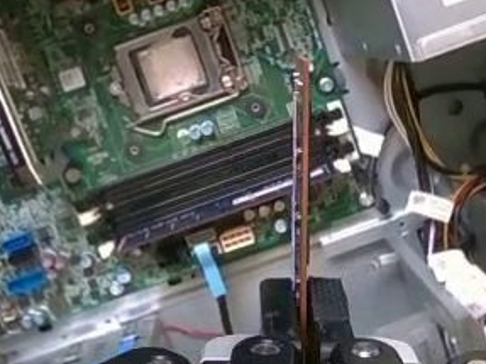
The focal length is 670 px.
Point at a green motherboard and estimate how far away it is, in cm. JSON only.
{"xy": [138, 19], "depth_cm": 38.3}
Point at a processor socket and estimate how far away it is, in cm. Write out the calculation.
Pixel: (183, 66)
Endpoints: (123, 87), (235, 48)
Size in the image = sqrt((235 - 123)**2 + (87 - 48)**2) = 119 px
Physical size ~ 6.8 cm
Distance from the camera = focal length * physical size / size in the image = 670 * 6.8 / 119 = 38.3 cm
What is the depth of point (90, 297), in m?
0.398
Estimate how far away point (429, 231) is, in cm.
39.0
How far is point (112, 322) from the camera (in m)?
0.410
